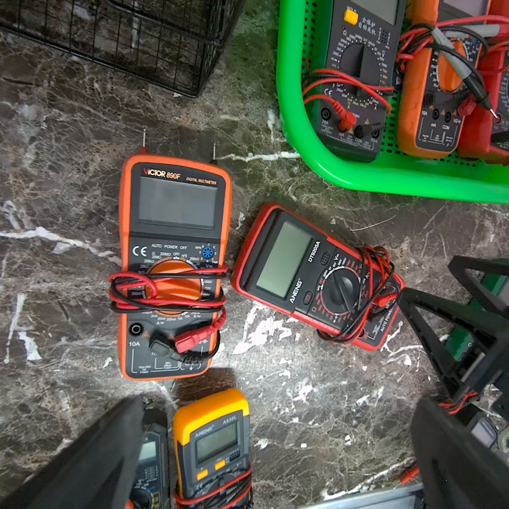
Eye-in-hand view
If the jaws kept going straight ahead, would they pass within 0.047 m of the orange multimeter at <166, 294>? No
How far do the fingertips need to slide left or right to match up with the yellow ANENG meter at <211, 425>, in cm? It comes to 6.0 cm left.
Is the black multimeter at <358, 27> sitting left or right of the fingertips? Right.
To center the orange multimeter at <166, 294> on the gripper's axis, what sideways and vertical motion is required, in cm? Move 8.5 cm left and 3.6 cm down.
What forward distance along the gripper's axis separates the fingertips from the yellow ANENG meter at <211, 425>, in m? It's 0.102 m.
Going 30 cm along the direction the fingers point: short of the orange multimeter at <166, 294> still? No
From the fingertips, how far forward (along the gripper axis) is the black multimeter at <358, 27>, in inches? 9.7 in.
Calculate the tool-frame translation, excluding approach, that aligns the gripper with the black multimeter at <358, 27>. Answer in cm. Move 7.2 cm right and 14.2 cm up.
